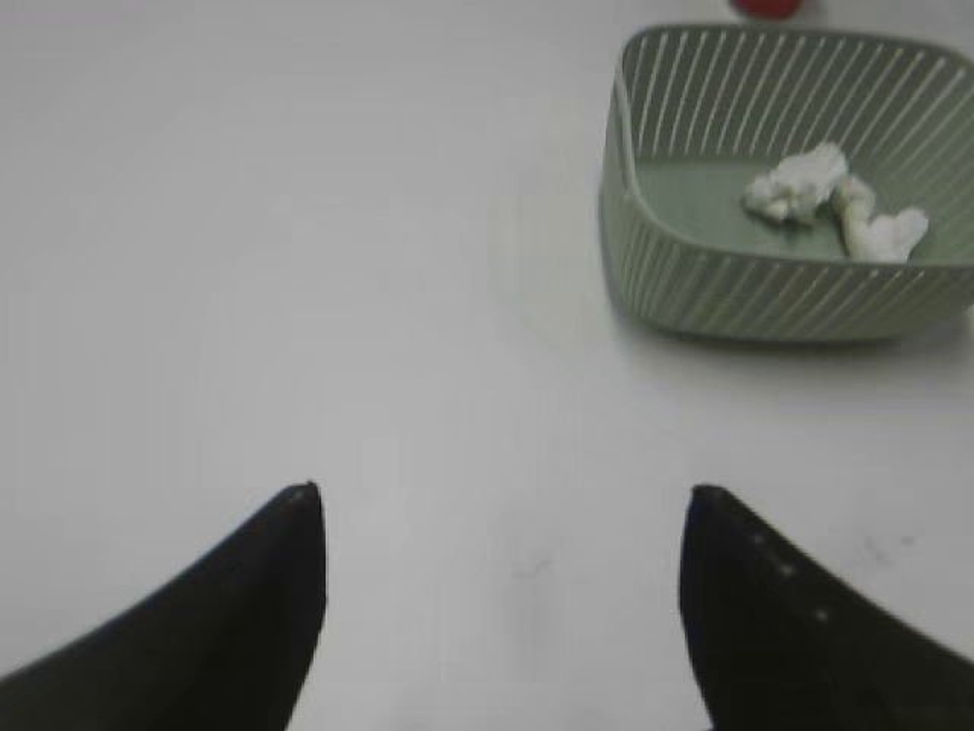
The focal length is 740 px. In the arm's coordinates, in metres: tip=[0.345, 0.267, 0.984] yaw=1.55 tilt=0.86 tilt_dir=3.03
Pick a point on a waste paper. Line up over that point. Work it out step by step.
Waste paper: pixel (856, 204)
Spot straight below the gripper: (442, 675)
Offset right in the image ≈ 0.229 m
Offset up in the image ≈ 0.253 m
Image right, in the arm's axes = (cos(yaw), sin(yaw)) = (cos(1.55), sin(1.55)) = (0.021, 1.000)
Image up, in the arm's axes = (-sin(yaw), cos(yaw)) = (-1.000, 0.021)
Move = offset right * image right + offset up * image up = 0.229 * (0.021, 1.000) + 0.253 * (-1.000, 0.021) = (-0.248, 0.234) m
Goal = tip + move = (0.345, 0.267) + (-0.248, 0.234) = (0.097, 0.501) m
Distance to move = sqrt((-0.248)^2 + 0.234^2) = 0.341 m
Lined up already (within 0.02 m)? 0.341 >= 0.02, so no
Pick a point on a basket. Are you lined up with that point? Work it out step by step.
Basket: pixel (761, 291)
Spot straight below the gripper: (442, 675)
Offset right in the image ≈ 0.136 m
Offset up in the image ≈ 0.157 m
Image right, in the arm's axes = (cos(yaw), sin(yaw)) = (cos(1.55), sin(1.55)) = (0.021, 1.000)
Image up, in the arm's axes = (-sin(yaw), cos(yaw)) = (-1.000, 0.021)
Move = offset right * image right + offset up * image up = 0.136 * (0.021, 1.000) + 0.157 * (-1.000, 0.021) = (-0.154, 0.139) m
Goal = tip + move = (0.345, 0.267) + (-0.154, 0.139) = (0.191, 0.406) m
Distance to move = sqrt((-0.154)^2 + 0.139^2) = 0.207 m
Lined up (within 0.02 m)? 0.207 >= 0.02, so no
